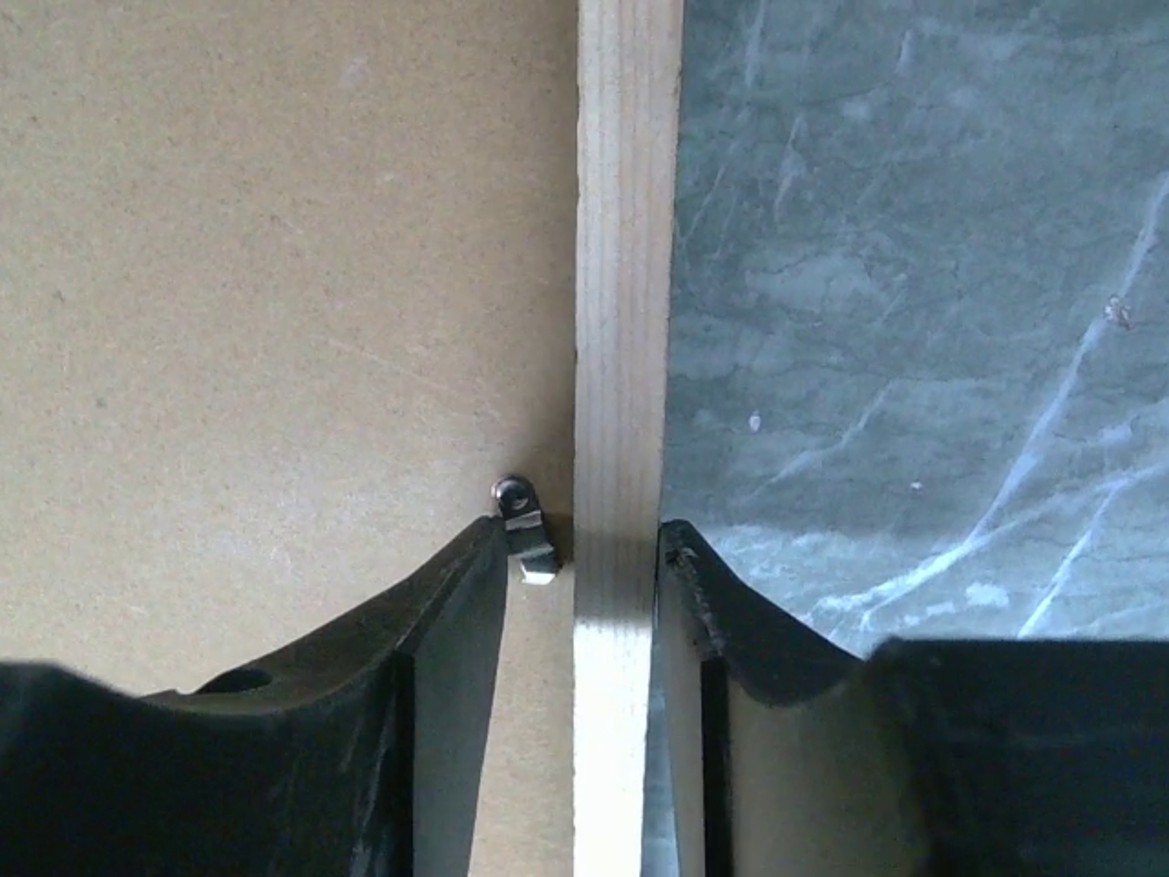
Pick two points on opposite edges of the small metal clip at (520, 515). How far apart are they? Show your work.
Physical size ≈ 2.2 cm
Endpoints: (508, 478), (543, 583)
Size in the image = √((543 − 508)² + (583 − 478)²) = 111 px
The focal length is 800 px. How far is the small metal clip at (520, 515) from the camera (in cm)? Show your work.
Distance from the camera = focal length × physical size / size in the image = 800 × 2.2 / 111 = 15.9 cm
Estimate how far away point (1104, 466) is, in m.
0.153
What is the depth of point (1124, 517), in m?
0.156
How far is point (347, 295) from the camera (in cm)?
14.6
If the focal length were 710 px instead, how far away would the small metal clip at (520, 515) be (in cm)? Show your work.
Distance from the camera = focal length × physical size / size in the image = 710 × 2.2 / 111 = 14.1 cm
